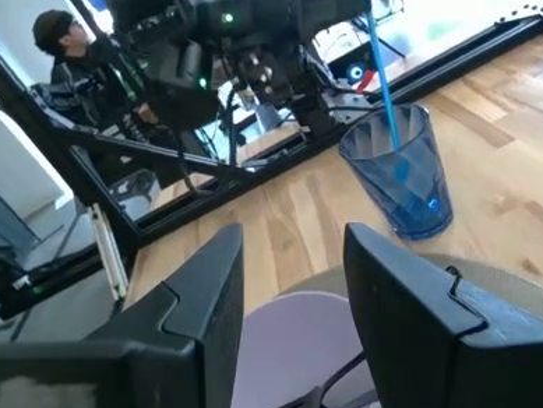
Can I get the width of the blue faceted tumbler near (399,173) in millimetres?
72 millimetres wide.
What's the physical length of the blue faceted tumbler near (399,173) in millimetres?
It's about 130 millimetres long.
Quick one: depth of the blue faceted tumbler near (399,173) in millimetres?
406 millimetres or so.
